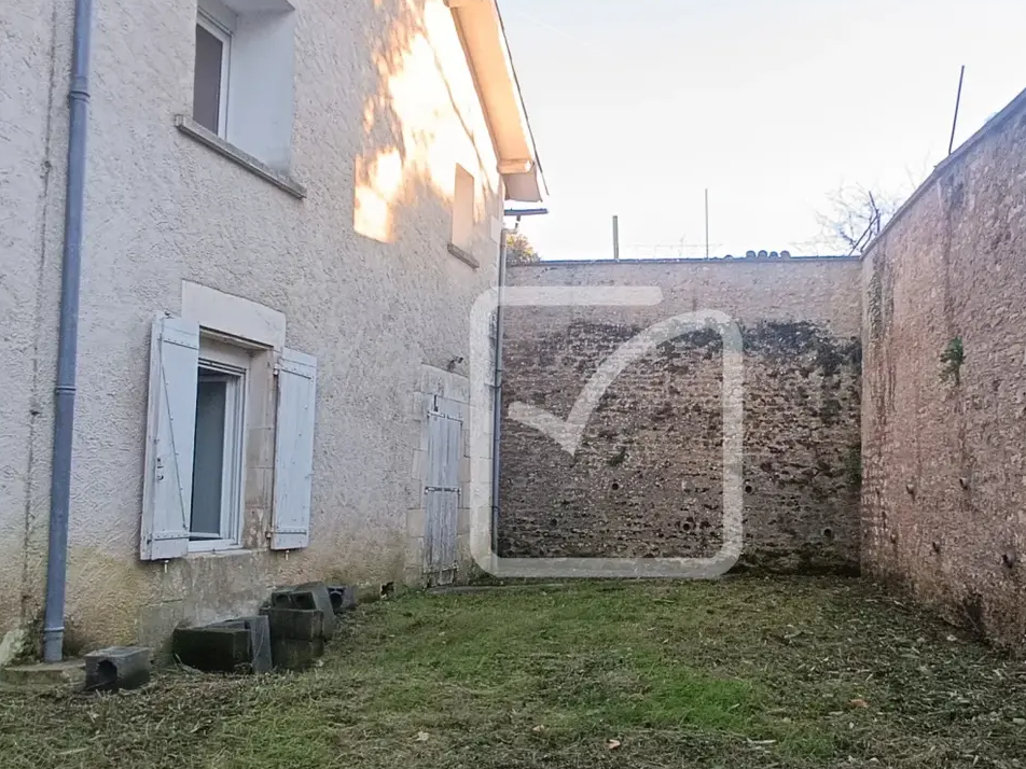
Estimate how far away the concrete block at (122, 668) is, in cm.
425.0
